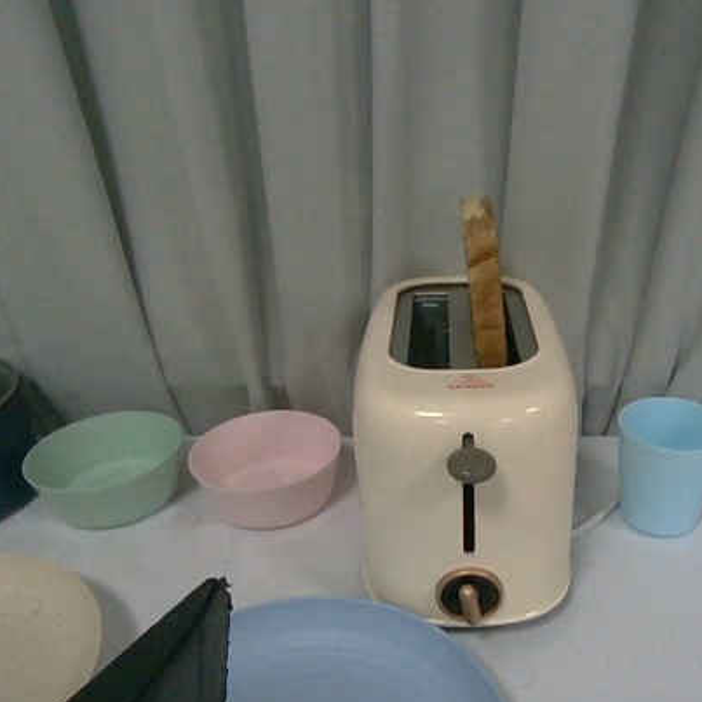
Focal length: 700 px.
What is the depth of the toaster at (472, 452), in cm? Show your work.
Actual size ~ 12.2 cm
Opposite edges: (356, 452), (575, 452)
Size in pixels = 575 - 356 = 219 px
Distance = focal length * actual size / size in pixels = 700 * 12.2 / 219 = 39.0 cm
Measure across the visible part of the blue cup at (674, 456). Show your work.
Actual size ~ 10.2 cm
Opposite edges: (674, 398), (674, 535)
Size in pixels = 535 - 398 = 137 px
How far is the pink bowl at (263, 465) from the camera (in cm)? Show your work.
Actual size ~ 11.3 cm
Opposite edges: (190, 470), (335, 470)
Size in pixels = 335 - 190 = 145 px
Distance = focal length * actual size / size in pixels = 700 * 11.3 / 145 = 54.6 cm
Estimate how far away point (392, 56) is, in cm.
44.3
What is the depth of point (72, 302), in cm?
55.2
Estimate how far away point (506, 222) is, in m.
0.502
